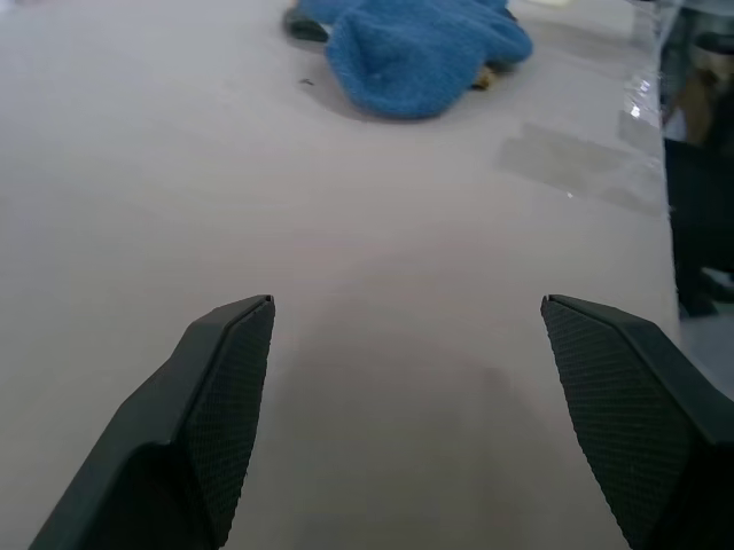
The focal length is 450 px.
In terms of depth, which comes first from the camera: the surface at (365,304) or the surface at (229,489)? surface at (229,489)
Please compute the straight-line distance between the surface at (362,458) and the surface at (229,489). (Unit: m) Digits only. 0.028
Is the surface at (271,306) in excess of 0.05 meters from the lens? Yes
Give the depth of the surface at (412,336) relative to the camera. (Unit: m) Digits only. 0.116
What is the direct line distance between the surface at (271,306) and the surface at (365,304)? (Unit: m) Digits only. 0.028
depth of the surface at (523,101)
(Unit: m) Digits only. 0.237
